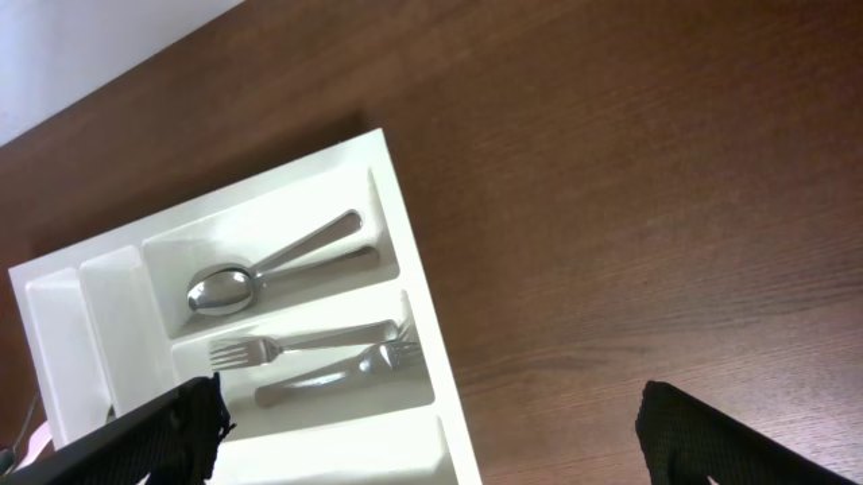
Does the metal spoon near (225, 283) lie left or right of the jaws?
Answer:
Left, judging by the image.
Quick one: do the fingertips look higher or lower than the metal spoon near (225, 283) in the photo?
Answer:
The fingertips are lower in the photo.
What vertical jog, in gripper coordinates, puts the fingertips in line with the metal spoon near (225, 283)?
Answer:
Shift 14.0 centimetres down.
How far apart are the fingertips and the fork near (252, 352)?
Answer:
37.9 centimetres from the fingertips.
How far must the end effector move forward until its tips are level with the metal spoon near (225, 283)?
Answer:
Around 29.0 centimetres to go.
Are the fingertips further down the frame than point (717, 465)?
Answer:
No.
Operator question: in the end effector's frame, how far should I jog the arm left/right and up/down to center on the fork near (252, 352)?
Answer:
It's 17.2 centimetres left and 20.4 centimetres down.
